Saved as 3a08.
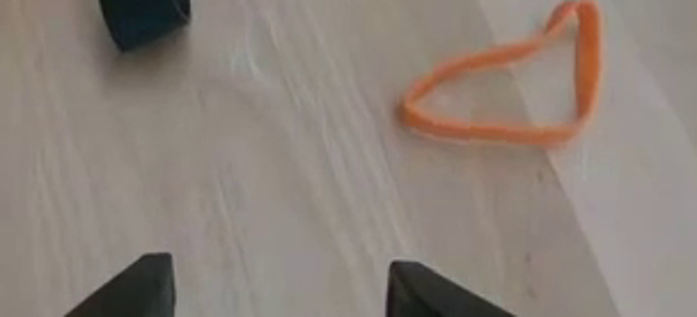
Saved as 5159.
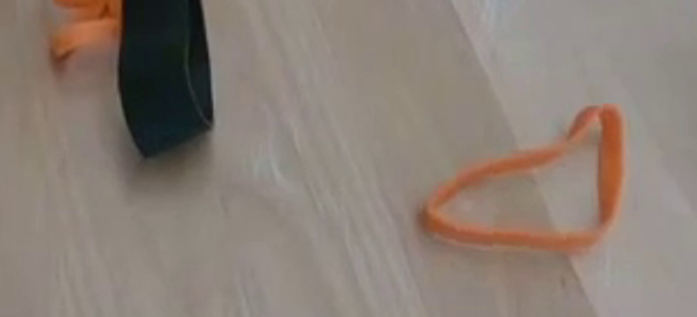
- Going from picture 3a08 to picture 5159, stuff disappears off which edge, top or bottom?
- bottom
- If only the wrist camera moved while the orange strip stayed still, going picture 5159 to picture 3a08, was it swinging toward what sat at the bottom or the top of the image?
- the bottom
